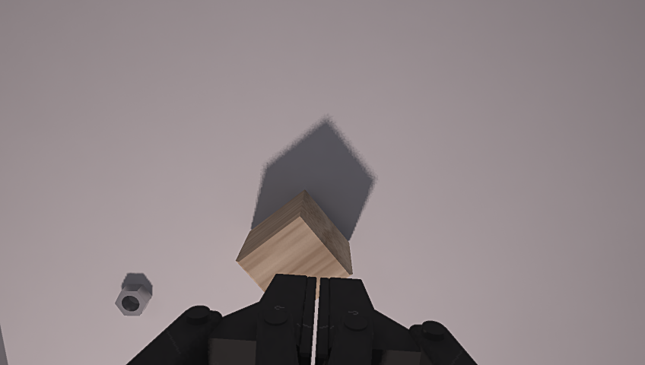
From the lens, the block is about 0.200 meters away.
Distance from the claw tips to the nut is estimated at 0.187 meters.
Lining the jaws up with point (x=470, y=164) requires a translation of 0.079 meters right and 0.006 meters up.
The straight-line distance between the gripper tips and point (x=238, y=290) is 0.156 meters.
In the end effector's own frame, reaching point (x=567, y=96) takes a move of 0.126 meters right, 0.042 meters up and 0.131 meters forward.
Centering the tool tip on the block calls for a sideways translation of 0.013 meters left.
